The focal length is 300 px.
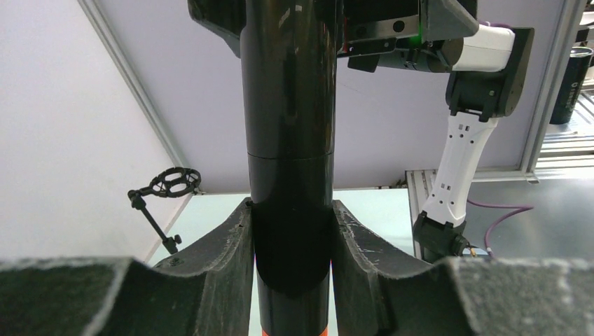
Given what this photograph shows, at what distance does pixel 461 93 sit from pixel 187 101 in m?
0.722

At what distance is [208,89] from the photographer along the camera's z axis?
0.848 metres

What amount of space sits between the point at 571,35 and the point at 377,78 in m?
0.375

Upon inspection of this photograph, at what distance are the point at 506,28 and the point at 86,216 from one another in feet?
2.948

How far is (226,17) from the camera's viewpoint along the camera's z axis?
0.114m

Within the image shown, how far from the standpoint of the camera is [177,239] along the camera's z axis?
665 mm

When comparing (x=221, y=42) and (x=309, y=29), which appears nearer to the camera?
(x=309, y=29)

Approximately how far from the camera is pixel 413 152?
33.18 inches

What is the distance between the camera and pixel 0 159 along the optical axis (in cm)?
56.6

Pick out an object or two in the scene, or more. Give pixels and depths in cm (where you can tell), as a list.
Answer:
- black microphone (288, 139): 10.9 cm
- orange-red band (324, 334)

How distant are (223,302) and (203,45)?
0.819 meters

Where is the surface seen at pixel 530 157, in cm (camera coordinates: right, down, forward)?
(58.9, -2.9, 76.0)

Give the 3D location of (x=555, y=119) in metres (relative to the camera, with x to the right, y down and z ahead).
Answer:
(0.803, -0.154, 0.936)

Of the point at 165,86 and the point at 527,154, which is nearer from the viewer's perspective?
the point at 527,154

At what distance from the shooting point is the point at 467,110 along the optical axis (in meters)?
0.474

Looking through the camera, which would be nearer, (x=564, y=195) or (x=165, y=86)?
(x=564, y=195)

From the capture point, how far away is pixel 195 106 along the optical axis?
2.916 ft

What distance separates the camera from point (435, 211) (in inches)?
21.28
